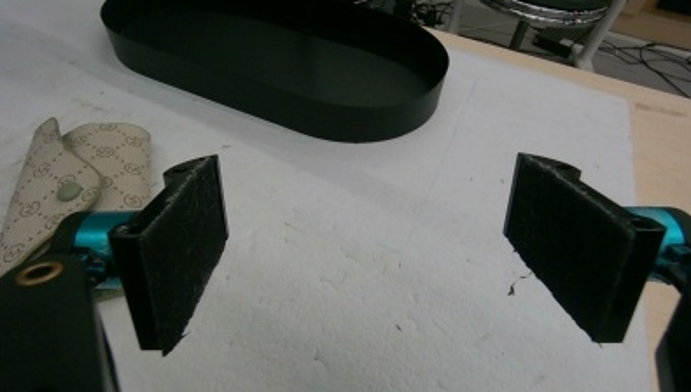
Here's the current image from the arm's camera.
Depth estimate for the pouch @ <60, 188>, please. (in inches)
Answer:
6.8 in
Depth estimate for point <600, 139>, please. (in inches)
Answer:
11.5 in
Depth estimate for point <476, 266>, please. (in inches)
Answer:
8.0 in
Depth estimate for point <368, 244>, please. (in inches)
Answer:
8.1 in
